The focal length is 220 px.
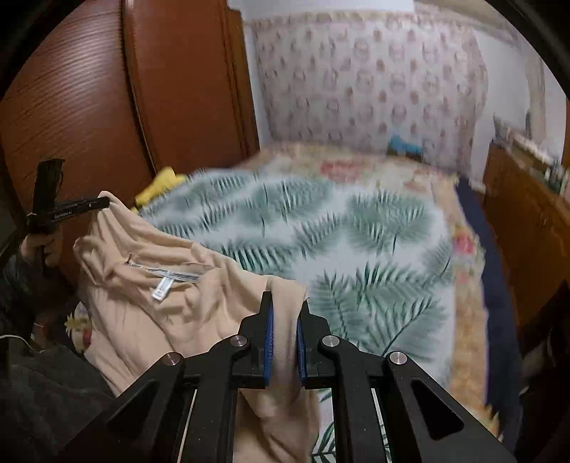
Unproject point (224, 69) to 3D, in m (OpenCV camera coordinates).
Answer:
(-0.385, -1.113, 1.060)

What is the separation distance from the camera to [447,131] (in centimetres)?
133.2

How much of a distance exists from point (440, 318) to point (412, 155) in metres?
1.926

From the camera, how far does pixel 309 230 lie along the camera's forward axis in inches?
13.78

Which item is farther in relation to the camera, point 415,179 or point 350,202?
point 415,179

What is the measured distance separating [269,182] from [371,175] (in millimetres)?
851

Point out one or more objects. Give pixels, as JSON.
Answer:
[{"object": "beige garment", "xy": [160, 303]}, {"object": "red-brown wardrobe", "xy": [107, 107]}]

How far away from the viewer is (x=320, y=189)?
448mm

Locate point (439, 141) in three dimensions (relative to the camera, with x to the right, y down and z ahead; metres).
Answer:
(1.363, -0.892, 1.431)

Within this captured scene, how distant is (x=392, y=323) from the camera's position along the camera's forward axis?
0.213 meters

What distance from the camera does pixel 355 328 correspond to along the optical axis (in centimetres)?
21.7

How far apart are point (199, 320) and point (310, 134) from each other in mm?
2177

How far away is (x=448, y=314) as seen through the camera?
0.204m

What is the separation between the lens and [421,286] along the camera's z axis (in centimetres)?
24.4

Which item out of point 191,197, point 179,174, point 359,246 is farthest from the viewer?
point 179,174

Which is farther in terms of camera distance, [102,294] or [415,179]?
[415,179]

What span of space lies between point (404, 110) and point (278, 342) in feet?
6.757

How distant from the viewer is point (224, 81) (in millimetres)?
1105
